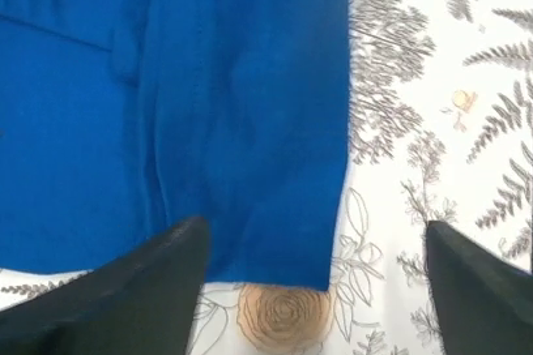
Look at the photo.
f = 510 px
what sideways move puts the gripper in line with the blue fabric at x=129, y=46, in centimeters? Format: JSON Count right as positive. -> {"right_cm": -6.8}
How far does the TCP still need to travel forward to reach the level of the blue fabric, in centimeters? Format: JSON -> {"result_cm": 7.2}
